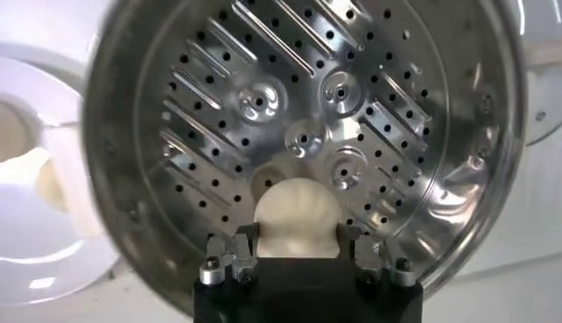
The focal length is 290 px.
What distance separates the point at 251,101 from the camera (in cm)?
23.8

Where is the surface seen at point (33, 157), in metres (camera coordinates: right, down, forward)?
(-0.309, -0.006, 0.352)

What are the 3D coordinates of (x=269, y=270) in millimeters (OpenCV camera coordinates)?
(-8, 58, 153)

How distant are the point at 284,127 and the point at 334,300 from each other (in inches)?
5.96

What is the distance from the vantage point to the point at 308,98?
244 mm

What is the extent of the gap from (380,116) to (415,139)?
0.043m

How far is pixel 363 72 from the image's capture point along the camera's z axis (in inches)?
9.64

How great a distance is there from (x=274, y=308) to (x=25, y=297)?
1.505ft

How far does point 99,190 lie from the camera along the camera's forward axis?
0.185 metres

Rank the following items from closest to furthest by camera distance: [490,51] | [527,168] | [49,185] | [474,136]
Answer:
[490,51]
[474,136]
[49,185]
[527,168]

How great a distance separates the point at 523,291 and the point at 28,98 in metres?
0.750

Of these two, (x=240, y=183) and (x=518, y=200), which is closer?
(x=240, y=183)

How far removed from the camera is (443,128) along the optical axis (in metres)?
0.265

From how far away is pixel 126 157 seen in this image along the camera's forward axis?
209 mm

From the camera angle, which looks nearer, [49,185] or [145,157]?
[145,157]

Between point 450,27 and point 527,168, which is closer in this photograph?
point 450,27

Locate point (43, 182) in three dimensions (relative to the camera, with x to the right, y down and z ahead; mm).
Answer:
(-305, 25, 361)

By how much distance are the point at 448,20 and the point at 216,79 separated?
7.28 inches

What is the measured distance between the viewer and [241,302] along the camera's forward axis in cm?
12.8

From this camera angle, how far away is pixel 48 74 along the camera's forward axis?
0.308m

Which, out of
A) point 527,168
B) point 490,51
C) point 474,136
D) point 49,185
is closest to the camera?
point 490,51

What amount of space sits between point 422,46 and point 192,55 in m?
0.192

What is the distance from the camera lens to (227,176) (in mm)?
253
